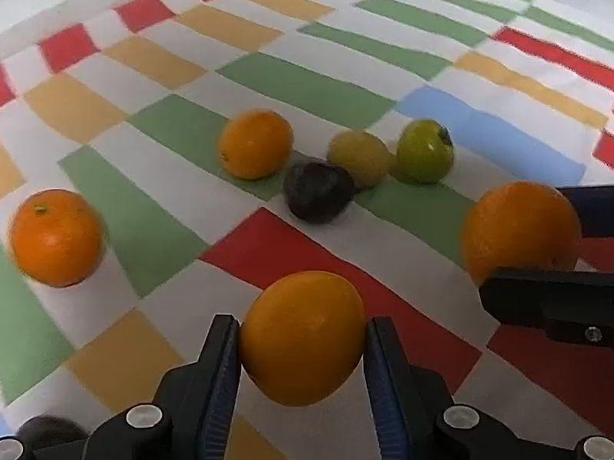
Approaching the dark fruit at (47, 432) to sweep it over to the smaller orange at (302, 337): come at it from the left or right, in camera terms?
left
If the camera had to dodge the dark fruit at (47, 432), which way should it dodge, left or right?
right
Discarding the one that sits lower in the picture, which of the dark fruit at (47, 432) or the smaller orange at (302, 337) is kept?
the smaller orange
